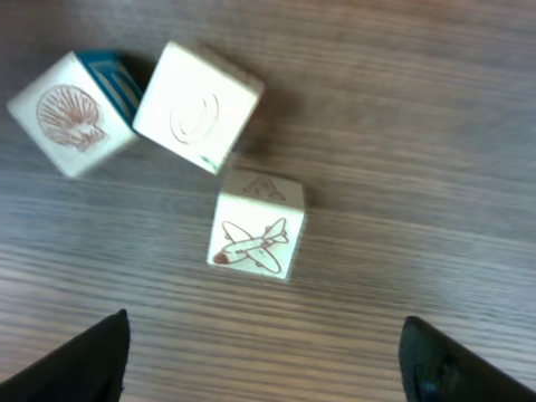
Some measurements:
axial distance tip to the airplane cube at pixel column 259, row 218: 3.7cm
